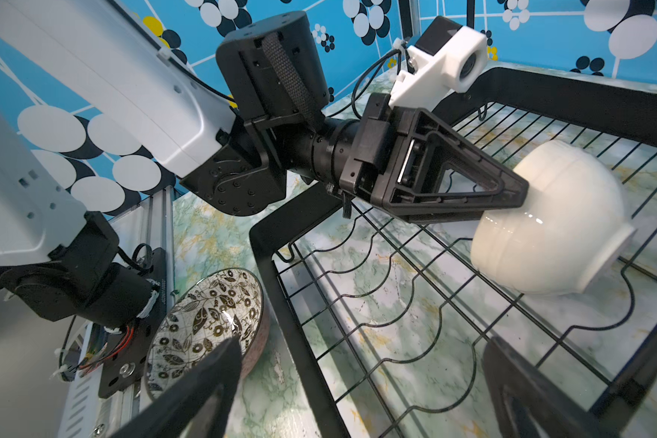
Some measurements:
State the lateral offset of the patterned bowl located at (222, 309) with respect to the gripper tips. (Unit: millimetres)
155 mm left
How far forward along the gripper's axis does the patterned bowl sit relative to the gripper's fingertips (millimetres)?
About 147 mm
